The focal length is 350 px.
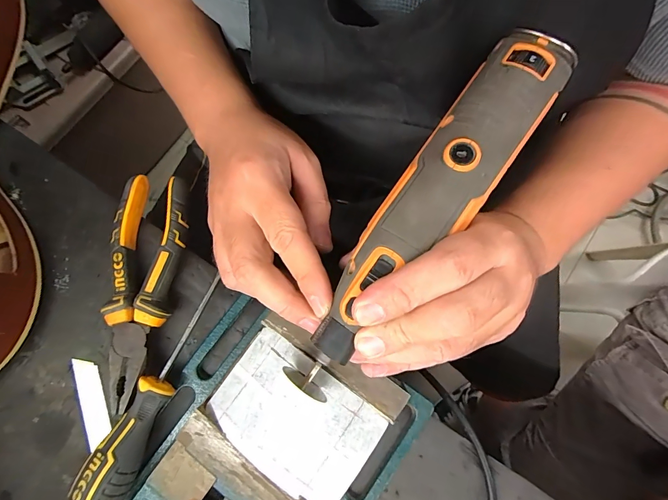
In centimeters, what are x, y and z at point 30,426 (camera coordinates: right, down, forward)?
(-22.7, 13.2, 24.7)

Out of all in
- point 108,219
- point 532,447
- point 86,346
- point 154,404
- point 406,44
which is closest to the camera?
point 406,44

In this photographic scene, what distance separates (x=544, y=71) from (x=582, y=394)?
50.9 centimetres

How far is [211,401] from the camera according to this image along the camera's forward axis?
21.6 cm

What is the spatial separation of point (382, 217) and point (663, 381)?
0.505 metres

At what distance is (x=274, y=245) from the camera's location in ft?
0.669

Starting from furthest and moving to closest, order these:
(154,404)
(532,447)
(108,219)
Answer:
(532,447), (108,219), (154,404)

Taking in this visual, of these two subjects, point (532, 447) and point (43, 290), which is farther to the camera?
point (532, 447)

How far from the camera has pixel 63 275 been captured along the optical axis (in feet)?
0.889

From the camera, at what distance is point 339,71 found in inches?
10.11

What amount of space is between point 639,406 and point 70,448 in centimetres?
63.0

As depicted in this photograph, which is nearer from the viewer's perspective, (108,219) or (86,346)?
(86,346)

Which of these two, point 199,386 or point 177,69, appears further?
point 177,69

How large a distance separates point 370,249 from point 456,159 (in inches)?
2.52

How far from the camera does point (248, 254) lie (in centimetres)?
20.0

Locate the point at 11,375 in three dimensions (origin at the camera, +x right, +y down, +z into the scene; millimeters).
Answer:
(-246, 96, 252)

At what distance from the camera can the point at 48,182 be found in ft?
0.954

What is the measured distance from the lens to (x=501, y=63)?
0.198m

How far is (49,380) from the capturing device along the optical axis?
0.834 ft

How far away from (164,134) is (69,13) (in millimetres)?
304

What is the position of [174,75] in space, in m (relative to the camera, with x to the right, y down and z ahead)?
(-0.140, -0.152, 0.300)

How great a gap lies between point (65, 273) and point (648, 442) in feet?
2.246

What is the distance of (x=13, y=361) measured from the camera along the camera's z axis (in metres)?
0.250
